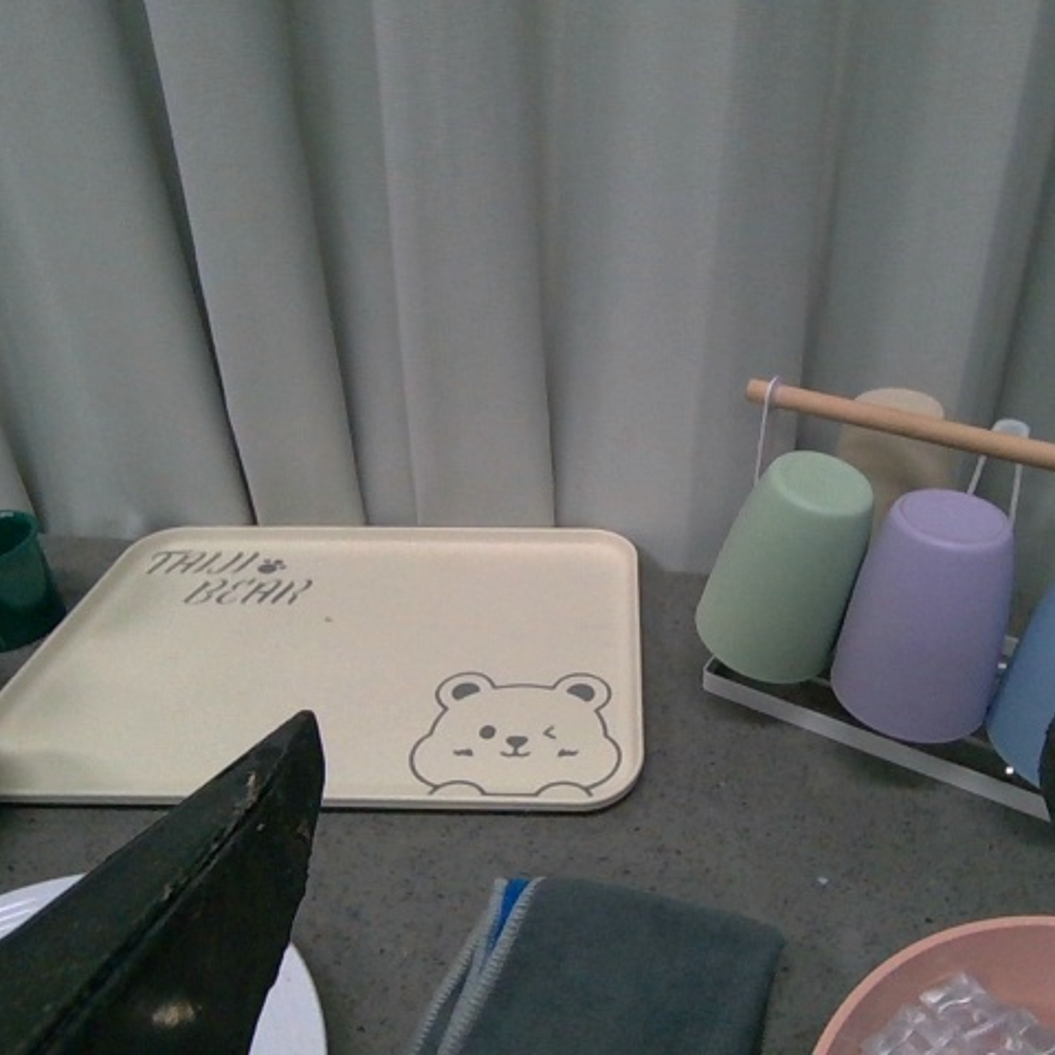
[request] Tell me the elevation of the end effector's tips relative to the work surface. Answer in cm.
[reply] 28
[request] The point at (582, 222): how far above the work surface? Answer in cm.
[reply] 24
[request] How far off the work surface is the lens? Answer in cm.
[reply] 35
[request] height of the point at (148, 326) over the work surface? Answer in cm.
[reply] 18
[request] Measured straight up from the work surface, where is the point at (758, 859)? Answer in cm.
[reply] 0
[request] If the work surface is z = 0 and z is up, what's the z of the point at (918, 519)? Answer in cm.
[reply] 16
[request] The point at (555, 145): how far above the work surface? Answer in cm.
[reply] 29
